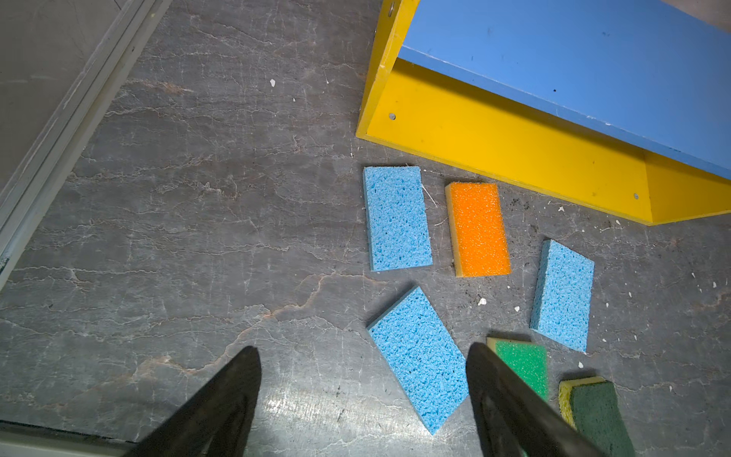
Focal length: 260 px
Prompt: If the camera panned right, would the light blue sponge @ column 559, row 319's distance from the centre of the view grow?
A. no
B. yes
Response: A.

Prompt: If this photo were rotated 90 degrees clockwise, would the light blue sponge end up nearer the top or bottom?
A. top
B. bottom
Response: B.

